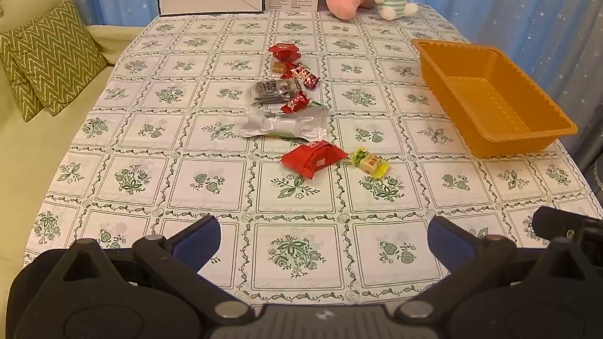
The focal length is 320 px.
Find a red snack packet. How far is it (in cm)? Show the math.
Pixel: (310, 158)
Opposite edges: (305, 144), (320, 169)
Apparent size = √((320 − 305)² + (169 − 144)²) = 29 px
Actual size ≈ 3.5 cm
Distance = focal length × actual size ÷ apparent size = 320 × 3.5 ÷ 29 = 38.6 cm
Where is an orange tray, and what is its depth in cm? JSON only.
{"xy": [498, 110], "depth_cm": 52.4}
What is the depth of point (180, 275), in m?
0.07
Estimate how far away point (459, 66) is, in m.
0.58
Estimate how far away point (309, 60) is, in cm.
57.5
